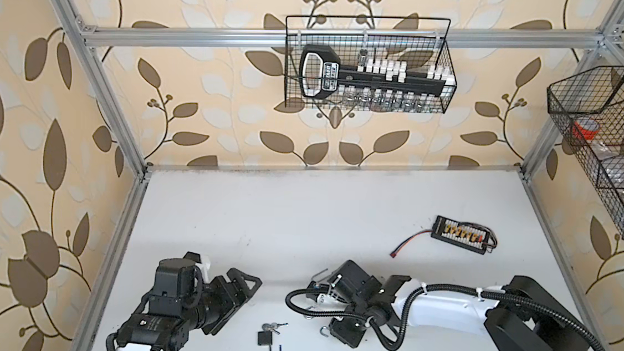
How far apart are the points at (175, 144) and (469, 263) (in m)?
0.882
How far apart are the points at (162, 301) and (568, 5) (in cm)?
102.5
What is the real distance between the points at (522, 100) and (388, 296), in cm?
74.0
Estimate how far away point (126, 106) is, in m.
1.109
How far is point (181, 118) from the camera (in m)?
1.134
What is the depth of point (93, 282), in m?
1.037
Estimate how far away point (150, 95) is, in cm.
108.0
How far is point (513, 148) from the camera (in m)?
1.213
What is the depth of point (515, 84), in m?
1.046
